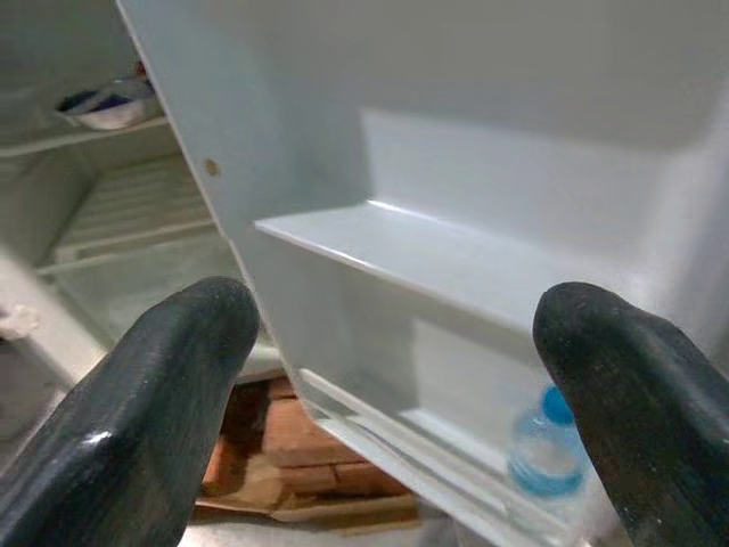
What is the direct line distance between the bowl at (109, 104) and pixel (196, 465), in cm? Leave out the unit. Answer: 58
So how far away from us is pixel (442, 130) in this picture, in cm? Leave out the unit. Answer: 31
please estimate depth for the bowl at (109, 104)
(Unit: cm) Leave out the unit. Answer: 53
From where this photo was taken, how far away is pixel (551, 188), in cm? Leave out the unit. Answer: 29
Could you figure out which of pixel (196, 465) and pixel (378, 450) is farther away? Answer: pixel (378, 450)
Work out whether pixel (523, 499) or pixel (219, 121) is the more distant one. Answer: pixel (523, 499)
